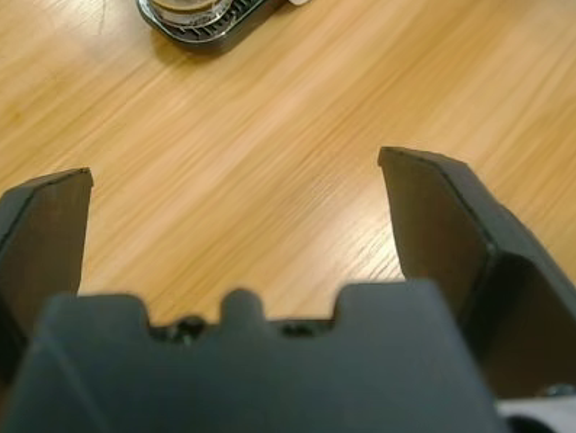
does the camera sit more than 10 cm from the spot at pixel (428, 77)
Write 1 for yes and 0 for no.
1

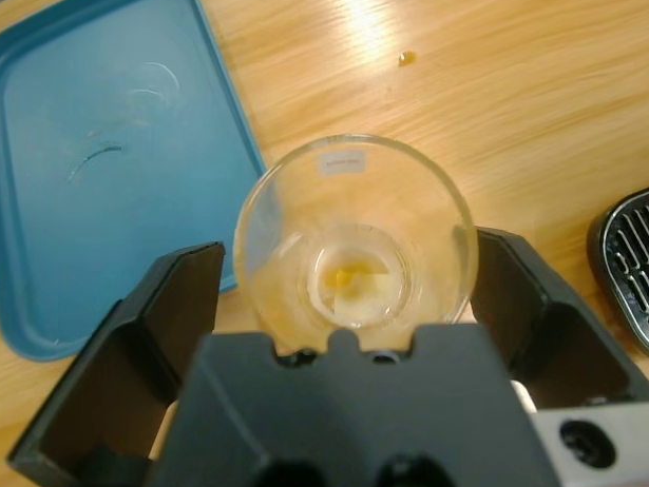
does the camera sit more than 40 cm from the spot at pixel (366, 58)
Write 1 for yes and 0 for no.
0

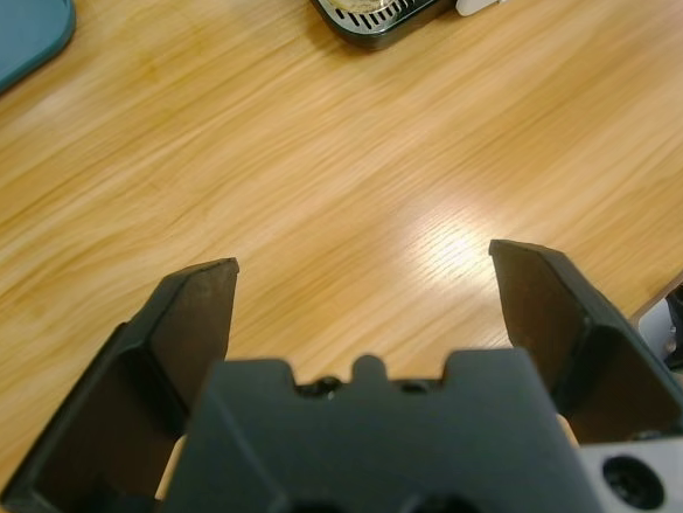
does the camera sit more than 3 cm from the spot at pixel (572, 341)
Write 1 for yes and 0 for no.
1

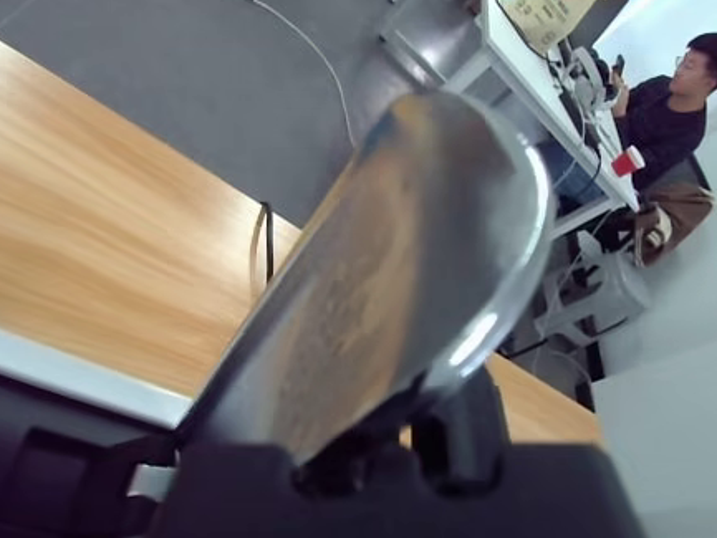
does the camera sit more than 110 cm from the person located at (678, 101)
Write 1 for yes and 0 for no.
1

